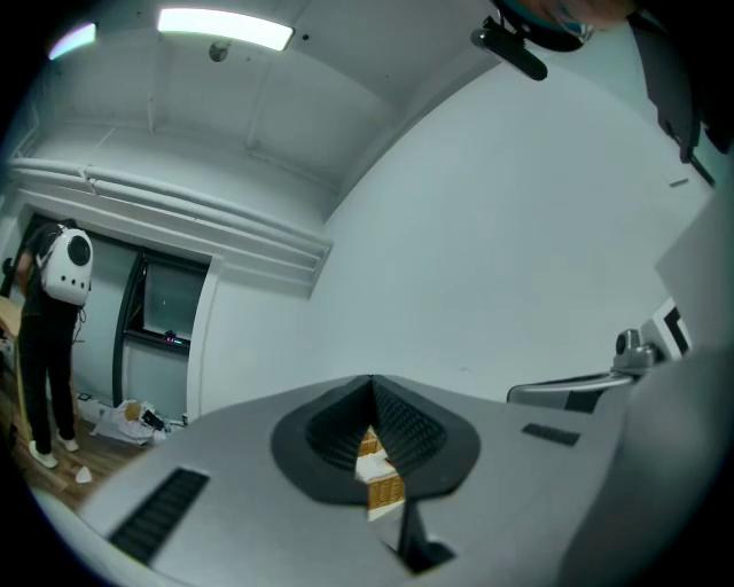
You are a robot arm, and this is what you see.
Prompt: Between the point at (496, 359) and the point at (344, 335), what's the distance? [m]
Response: About 0.813m.

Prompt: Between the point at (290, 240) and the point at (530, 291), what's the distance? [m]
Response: About 1.576m.

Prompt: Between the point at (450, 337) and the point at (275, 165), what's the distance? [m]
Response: About 2.431m.

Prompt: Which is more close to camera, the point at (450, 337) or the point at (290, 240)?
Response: The point at (450, 337).

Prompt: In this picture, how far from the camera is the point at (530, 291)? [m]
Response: About 0.356m.

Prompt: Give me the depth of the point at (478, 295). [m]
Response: About 0.475m.

